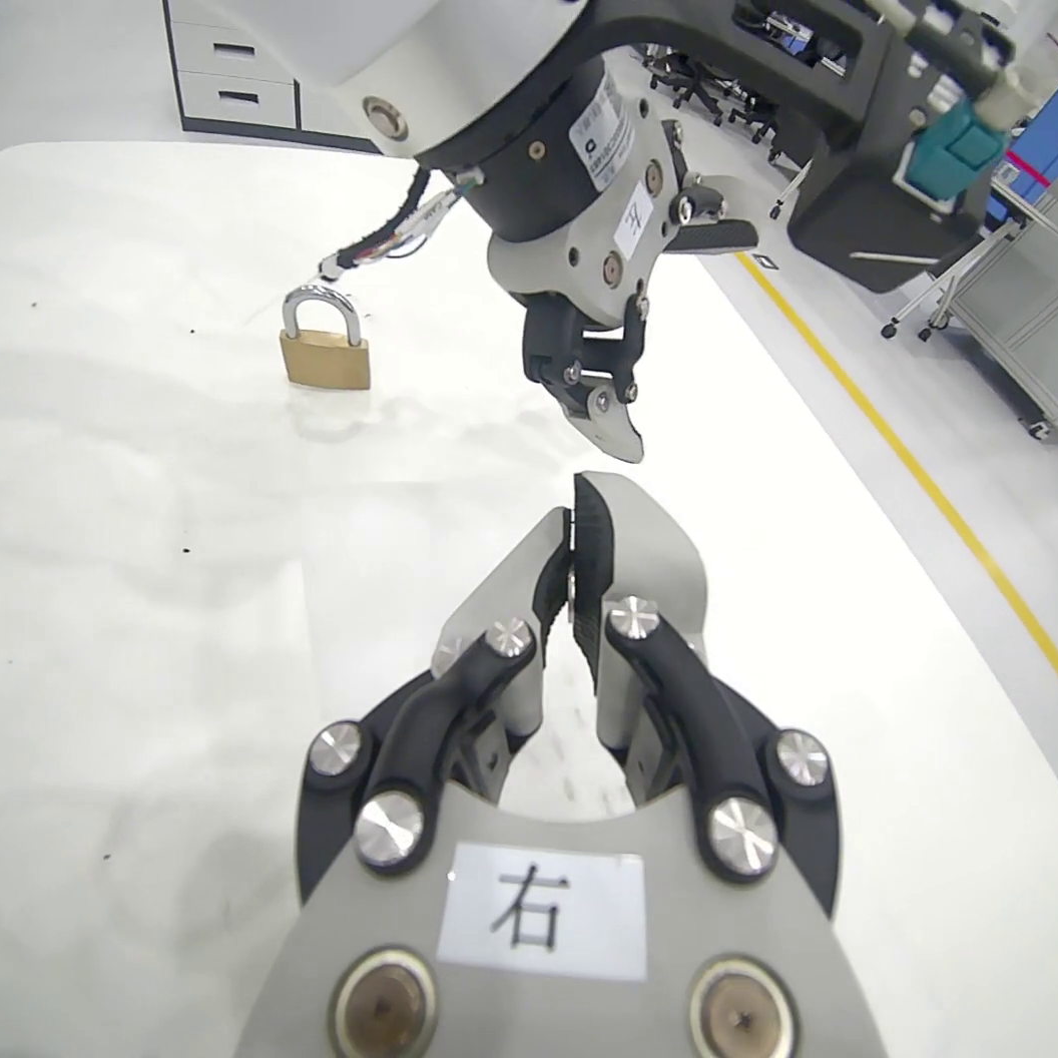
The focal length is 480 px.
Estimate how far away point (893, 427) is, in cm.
181.0
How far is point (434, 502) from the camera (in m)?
0.254
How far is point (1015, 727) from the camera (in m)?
0.279
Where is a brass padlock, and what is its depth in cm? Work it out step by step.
Position in the image: (317, 358)
Endpoints: (281, 337), (362, 337)
Apparent span = 362 - 281 = 81 px
Physical span ≈ 4.3 cm
Depth = focal length × physical span / apparent span = 480 × 4.3 / 81 = 25.5 cm
